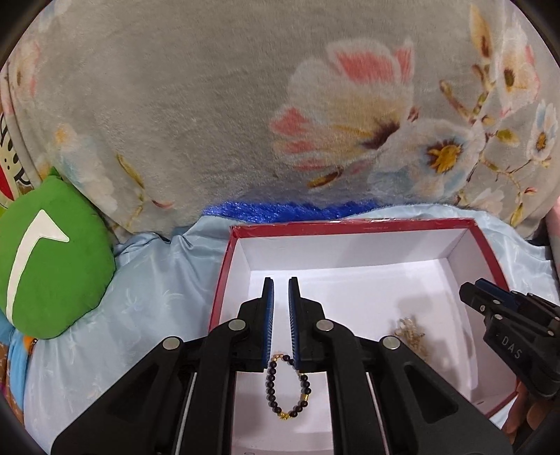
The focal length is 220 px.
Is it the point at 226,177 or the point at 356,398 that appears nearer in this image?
the point at 356,398

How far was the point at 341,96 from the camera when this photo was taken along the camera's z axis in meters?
0.200

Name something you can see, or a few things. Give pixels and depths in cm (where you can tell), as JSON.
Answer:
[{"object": "green cushion", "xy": [52, 259]}, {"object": "grey floral plush blanket", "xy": [244, 104], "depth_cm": 21.2}, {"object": "dark bead bracelet", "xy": [271, 389]}, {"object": "red box", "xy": [224, 276], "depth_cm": 20.2}]

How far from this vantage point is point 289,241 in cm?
24.9

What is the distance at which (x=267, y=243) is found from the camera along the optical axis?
0.252m

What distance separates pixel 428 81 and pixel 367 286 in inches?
10.95

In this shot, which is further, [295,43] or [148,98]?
[148,98]

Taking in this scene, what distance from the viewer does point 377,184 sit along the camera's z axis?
0.311 metres

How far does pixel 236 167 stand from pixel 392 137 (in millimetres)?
217

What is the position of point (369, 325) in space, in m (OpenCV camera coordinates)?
(0.110, 0.120, 0.228)

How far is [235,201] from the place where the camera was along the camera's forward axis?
33.9 cm

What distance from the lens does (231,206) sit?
337 mm

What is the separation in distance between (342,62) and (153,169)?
10.95 inches

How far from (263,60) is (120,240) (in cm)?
42.6

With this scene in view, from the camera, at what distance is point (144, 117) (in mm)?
204

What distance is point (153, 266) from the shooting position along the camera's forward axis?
0.308 m

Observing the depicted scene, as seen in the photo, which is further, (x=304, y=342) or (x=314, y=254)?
(x=314, y=254)

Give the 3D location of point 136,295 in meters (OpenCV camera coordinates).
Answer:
(-0.227, 0.107, 0.274)
